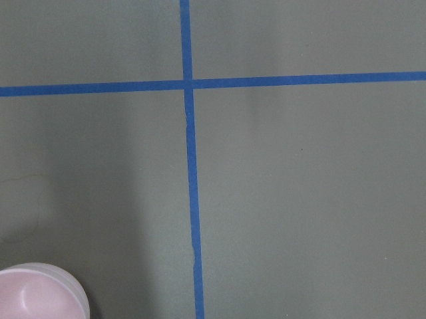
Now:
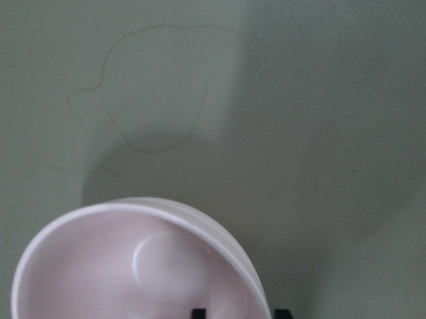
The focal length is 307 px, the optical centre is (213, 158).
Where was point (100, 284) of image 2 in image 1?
out of view
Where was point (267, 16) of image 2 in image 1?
[57, 165]
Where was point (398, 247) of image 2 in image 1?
[150, 248]
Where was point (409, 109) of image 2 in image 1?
[130, 189]
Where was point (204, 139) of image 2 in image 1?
[44, 227]
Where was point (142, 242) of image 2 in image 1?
[26, 290]
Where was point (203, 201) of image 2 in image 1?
[53, 257]
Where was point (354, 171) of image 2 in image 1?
[118, 221]
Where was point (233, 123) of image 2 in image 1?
[56, 215]
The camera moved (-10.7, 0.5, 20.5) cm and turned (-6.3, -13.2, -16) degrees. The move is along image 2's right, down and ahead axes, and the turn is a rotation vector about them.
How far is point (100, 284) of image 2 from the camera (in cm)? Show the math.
In image 1: out of view, so can't triangulate
Estimated depth ≈ 17.5 cm
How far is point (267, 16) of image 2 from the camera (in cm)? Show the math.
In image 1: (57, 165)
Lens distortion: small
Corrected for the turn = (57, 165) rotated by (6.3, 13.2, 16) degrees = (144, 101)
Disparity in x = 144 - 267 = -123 px
Pixels from centre = 144 - 213 = -69 px
Depth = (focal length × move right - pixels from centre × move ahead) / disparity = (307 × (-10.7) - (-69) × 20.5) / (-123) = (-3284.9 - (-1414.5)) / (-123) = -1870.4 / (-123) = 15.2 cm
